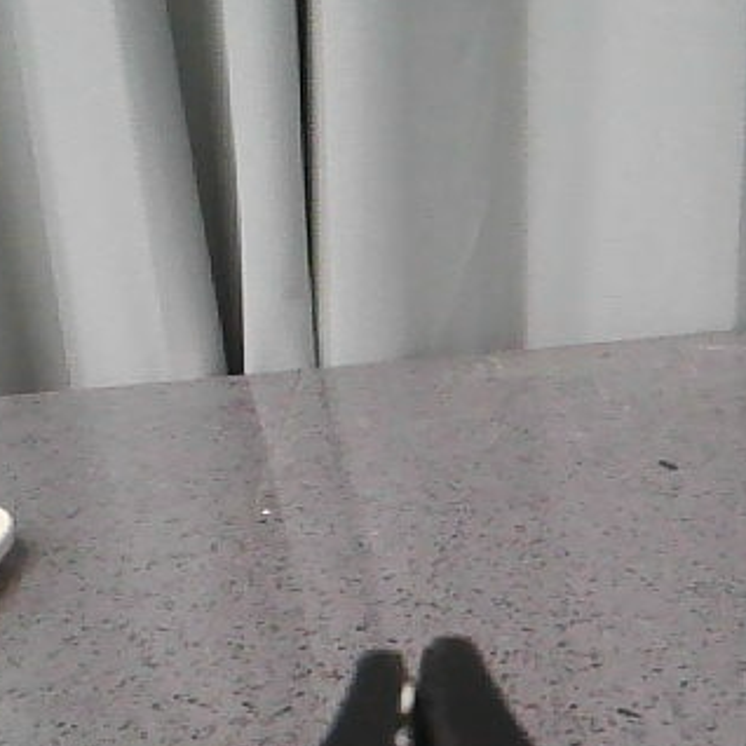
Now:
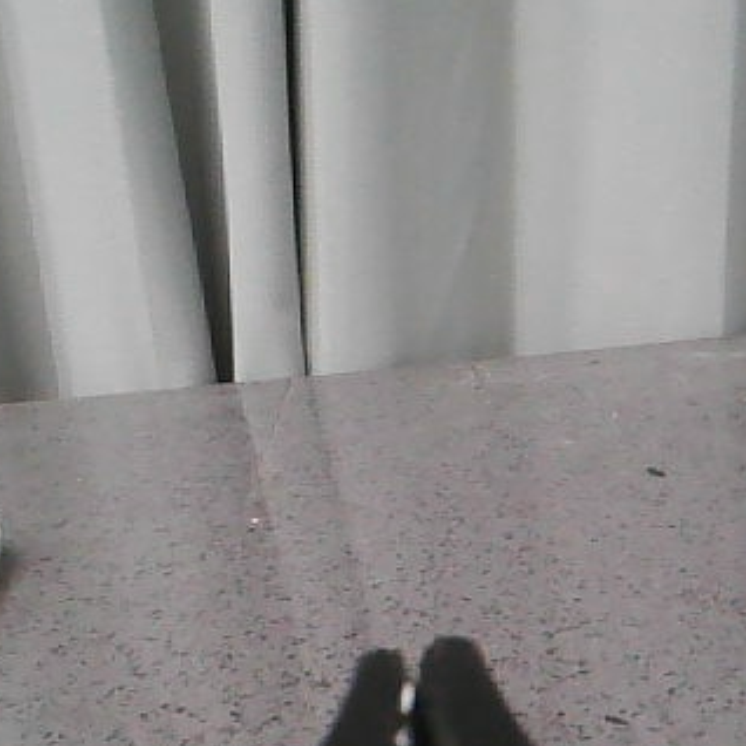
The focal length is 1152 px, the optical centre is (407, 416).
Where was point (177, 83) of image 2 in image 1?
[189, 73]
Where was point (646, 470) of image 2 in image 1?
[658, 463]
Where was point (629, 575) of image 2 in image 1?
[642, 568]
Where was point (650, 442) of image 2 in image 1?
[663, 435]
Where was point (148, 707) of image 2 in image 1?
[161, 697]
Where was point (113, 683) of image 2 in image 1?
[125, 673]
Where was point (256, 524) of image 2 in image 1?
[267, 515]
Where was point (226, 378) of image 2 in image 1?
[237, 370]
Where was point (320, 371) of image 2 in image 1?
[331, 363]
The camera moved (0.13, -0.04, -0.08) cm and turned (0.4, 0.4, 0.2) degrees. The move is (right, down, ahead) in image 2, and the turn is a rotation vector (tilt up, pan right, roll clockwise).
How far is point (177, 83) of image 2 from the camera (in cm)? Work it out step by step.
Same point in image 1: (189, 73)
Lens distortion: small
Without the rotation = (189, 73) rotated by (-0.4, -0.4, -0.2) degrees = (180, 82)
Disparity in x = 180 - 177 = 3 px, too small to triangulate
Depth by eye: about 62.5 cm
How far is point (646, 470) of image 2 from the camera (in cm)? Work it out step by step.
Same point in image 1: (658, 463)
Lens distortion: small
Without the rotation = (658, 463) rotated by (-0.4, -0.4, -0.2) degrees = (650, 470)
Disparity in x = 650 - 646 = 4 px, too small to triangulate
Depth by eye: about 47.0 cm
